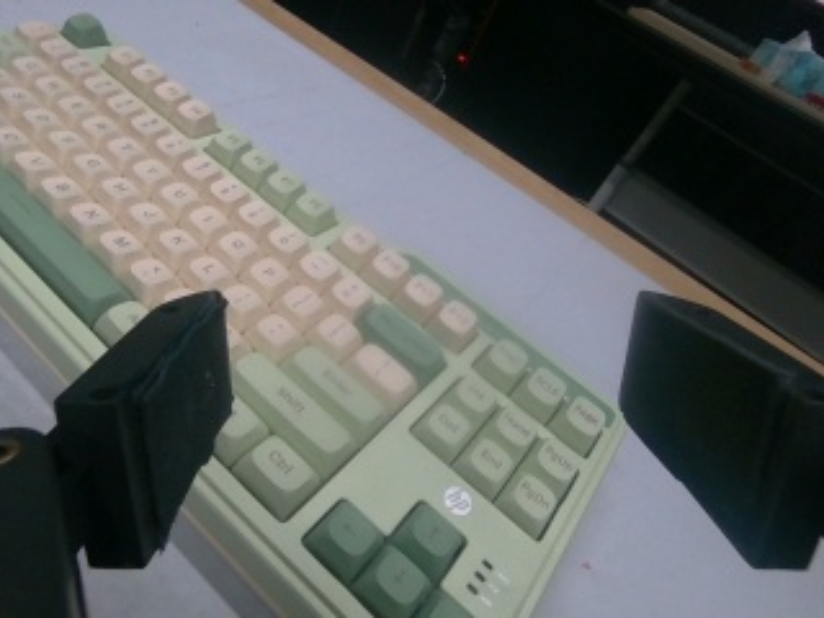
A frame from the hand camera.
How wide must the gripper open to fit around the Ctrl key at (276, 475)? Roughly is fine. Around 2cm, I'd say.
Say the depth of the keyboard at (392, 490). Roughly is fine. 18cm, roughly.
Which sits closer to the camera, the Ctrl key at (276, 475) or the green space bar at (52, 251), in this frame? It's the Ctrl key.
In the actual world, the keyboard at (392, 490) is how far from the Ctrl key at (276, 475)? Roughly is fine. My estimate is 4cm.
